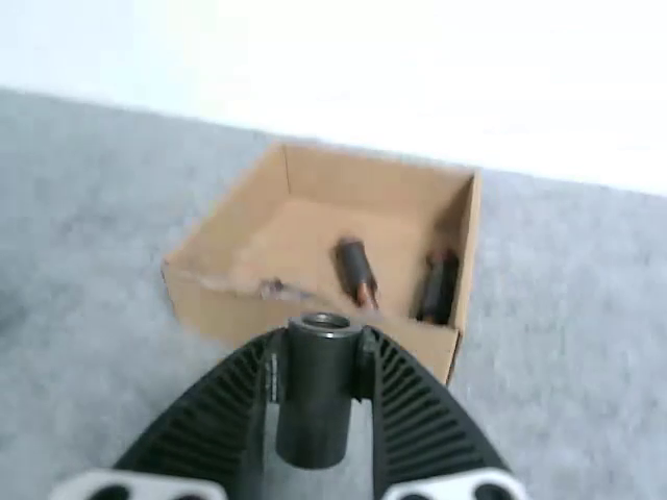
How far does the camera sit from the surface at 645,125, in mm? 381 mm
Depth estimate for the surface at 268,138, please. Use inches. 18.8 in
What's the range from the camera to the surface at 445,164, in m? 0.447 m
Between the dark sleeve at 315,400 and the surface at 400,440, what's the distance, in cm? 3.8 cm
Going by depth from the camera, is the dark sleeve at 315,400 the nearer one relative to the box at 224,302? yes
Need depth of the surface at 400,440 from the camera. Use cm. 8.8 cm
